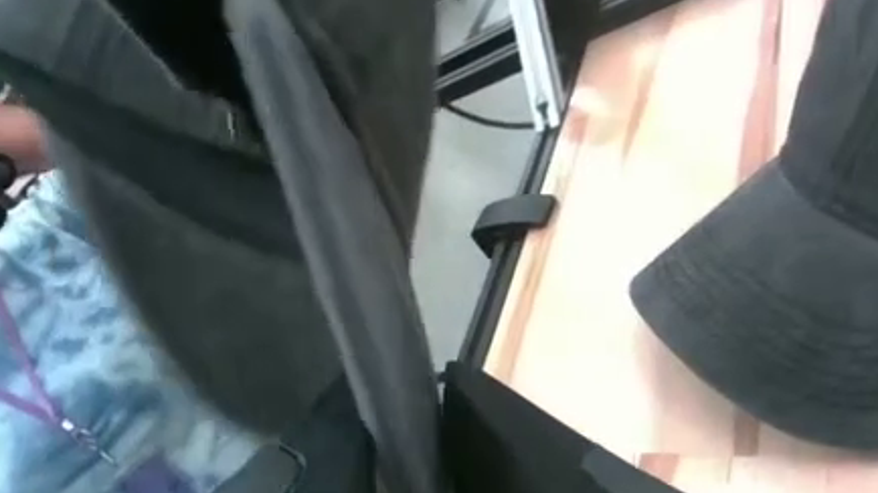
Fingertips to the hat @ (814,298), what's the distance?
7.6 in
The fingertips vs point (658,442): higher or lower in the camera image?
higher
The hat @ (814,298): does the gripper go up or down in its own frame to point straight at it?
down
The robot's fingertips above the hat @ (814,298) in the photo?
no
